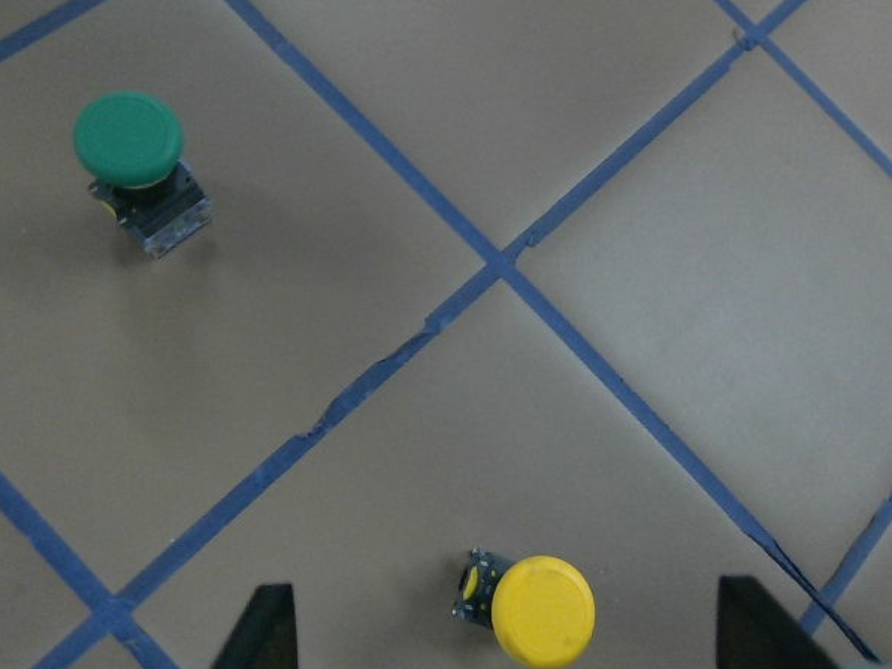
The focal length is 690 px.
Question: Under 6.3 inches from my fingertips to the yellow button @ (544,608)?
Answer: Yes

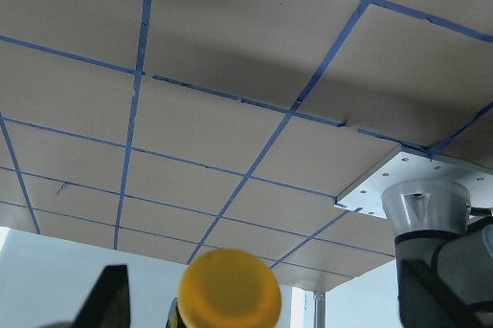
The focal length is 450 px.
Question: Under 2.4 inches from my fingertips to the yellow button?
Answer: Yes

